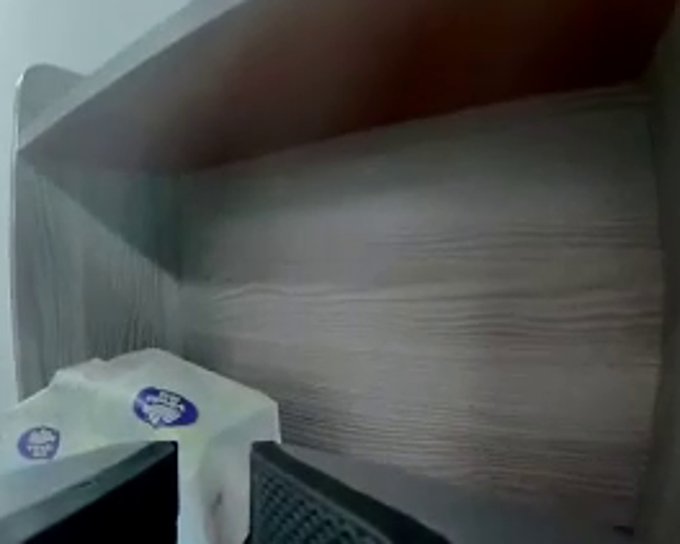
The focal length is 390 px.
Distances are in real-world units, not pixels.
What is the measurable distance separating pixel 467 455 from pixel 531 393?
1.85 inches

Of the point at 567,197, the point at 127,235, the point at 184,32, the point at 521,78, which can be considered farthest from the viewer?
the point at 127,235

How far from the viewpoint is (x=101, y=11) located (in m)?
0.356

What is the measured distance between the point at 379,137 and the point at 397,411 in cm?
15.1

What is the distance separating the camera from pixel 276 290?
0.819 ft

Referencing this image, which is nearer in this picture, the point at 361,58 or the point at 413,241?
the point at 361,58

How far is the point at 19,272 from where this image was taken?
0.566 ft

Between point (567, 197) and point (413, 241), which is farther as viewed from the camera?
point (413, 241)

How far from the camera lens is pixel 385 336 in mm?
221

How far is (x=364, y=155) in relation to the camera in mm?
219

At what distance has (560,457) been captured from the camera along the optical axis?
18.4 cm

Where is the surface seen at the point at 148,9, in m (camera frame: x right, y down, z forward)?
(-0.180, -0.272, 0.314)

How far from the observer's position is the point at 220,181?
26.4cm

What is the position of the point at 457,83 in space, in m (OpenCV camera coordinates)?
(0.053, -0.078, 0.160)

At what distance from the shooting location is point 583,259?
0.178m

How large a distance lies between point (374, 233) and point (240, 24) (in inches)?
5.43

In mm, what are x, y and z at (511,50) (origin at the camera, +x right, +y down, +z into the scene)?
(66, -77, 132)

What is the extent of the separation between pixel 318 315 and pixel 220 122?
0.411 ft

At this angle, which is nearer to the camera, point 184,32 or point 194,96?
point 184,32

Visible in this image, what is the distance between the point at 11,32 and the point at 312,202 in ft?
2.760

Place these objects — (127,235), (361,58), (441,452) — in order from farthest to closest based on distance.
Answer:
1. (127,235)
2. (441,452)
3. (361,58)

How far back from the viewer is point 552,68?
14.7cm

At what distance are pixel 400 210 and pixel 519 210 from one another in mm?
59
